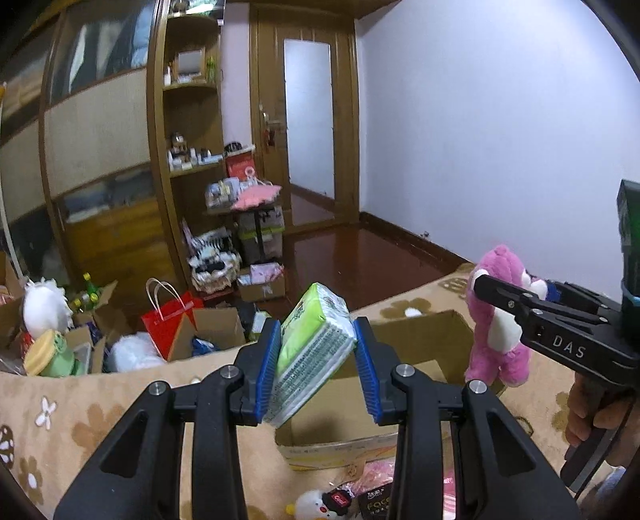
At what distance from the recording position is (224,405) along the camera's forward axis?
59 mm

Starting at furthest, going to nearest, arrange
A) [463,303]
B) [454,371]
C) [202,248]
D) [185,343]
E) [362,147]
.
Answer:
[362,147] > [202,248] > [185,343] > [463,303] > [454,371]

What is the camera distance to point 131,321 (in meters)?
1.063

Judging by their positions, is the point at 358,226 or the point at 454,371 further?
the point at 358,226

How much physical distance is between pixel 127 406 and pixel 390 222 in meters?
2.028

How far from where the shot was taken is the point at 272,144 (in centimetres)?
165.3

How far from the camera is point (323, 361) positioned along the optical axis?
0.321ft

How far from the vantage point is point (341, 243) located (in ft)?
6.304

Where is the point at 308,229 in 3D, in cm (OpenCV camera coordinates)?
(-7.6, -28.0, 211.3)

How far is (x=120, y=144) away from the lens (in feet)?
2.502

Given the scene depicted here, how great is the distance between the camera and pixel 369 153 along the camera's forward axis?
1.965m

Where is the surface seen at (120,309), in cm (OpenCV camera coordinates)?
(-95.0, 23.3, 89.9)

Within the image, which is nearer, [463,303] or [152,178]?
[463,303]

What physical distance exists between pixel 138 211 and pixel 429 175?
1.769 metres

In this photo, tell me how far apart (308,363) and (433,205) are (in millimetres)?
1686

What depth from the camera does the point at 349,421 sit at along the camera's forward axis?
0.907 ft

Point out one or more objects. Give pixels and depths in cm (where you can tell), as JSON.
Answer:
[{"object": "open cardboard box", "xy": [420, 340], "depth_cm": 31.6}, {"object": "red paper bag", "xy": [168, 320], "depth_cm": 69.3}, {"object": "white plush", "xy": [43, 308]}, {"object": "wooden wardrobe", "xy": [100, 159]}, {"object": "bear", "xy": [498, 320], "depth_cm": 14.3}]

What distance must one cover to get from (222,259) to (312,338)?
3.932 feet
